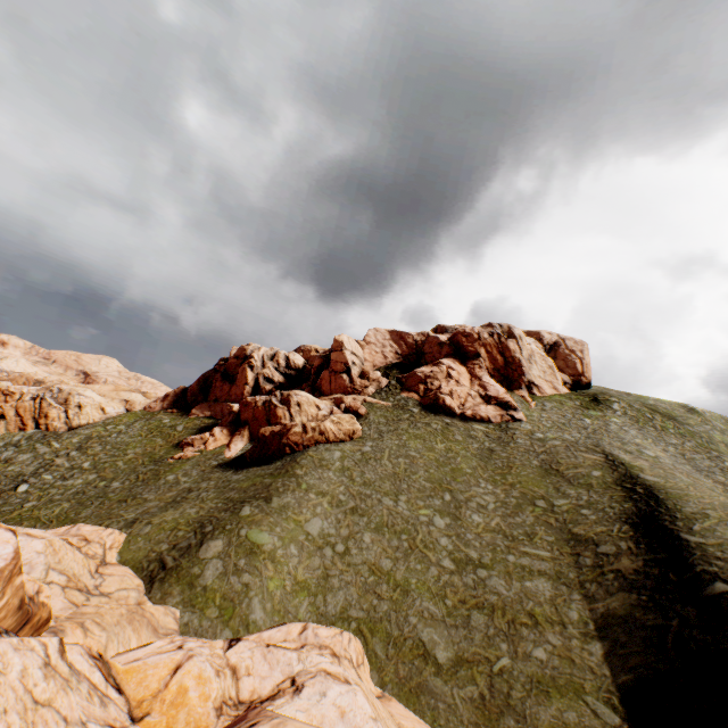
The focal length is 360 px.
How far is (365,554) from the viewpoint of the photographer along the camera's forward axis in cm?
2269

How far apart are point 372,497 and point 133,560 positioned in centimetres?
1555

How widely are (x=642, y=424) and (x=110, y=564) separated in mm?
56446

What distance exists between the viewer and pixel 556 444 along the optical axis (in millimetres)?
37938

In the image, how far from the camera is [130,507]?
90.9ft

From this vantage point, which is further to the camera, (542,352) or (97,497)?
(542,352)

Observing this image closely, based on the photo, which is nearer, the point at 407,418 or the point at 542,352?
the point at 407,418

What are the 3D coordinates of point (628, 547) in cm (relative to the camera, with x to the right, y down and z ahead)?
(1543, 1072, 2123)

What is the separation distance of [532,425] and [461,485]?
669 inches

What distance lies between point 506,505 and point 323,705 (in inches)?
848

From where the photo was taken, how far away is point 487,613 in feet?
62.0

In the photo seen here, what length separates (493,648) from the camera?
55.7ft

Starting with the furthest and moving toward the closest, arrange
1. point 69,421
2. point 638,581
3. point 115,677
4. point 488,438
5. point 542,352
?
point 542,352
point 69,421
point 488,438
point 638,581
point 115,677

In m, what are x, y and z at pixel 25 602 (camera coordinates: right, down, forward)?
(-8.66, 6.10, 9.31)

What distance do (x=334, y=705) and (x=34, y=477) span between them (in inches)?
1562

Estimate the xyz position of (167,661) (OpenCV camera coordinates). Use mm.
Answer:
(-5576, 8453, 10344)

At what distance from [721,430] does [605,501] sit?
38488 mm

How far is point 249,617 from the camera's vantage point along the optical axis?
17703mm

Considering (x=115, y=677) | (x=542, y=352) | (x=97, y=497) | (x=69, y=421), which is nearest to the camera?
(x=115, y=677)

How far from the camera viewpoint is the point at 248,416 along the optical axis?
43.0 metres

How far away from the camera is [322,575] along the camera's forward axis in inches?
819

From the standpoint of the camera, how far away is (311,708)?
1035 cm
